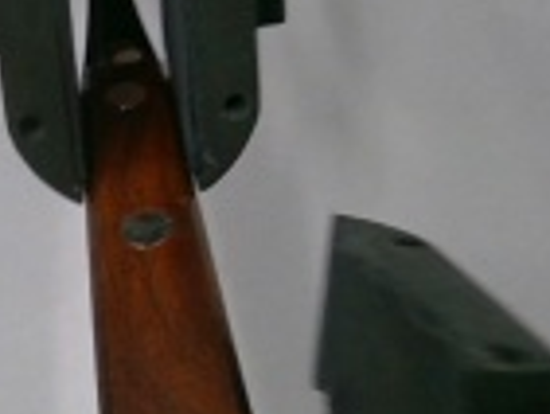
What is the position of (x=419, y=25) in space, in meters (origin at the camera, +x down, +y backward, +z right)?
(-0.040, -0.198, 0.030)

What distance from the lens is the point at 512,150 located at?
7.33 inches

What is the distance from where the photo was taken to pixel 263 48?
0.19 metres

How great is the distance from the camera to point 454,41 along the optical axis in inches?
7.75

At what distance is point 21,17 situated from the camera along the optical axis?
8.7 cm

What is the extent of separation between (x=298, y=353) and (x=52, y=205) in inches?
2.22

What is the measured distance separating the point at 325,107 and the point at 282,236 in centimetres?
3.2

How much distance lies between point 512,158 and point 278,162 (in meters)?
0.05

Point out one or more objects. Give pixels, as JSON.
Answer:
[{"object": "fork", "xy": [157, 333]}]

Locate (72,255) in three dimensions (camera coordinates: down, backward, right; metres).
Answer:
(0.010, -0.165, -0.040)

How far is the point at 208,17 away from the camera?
9.2 centimetres

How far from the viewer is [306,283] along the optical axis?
16.9 cm

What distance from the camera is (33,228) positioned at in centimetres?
16.6

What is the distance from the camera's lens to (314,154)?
0.593 feet

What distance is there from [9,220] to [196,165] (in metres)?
0.08
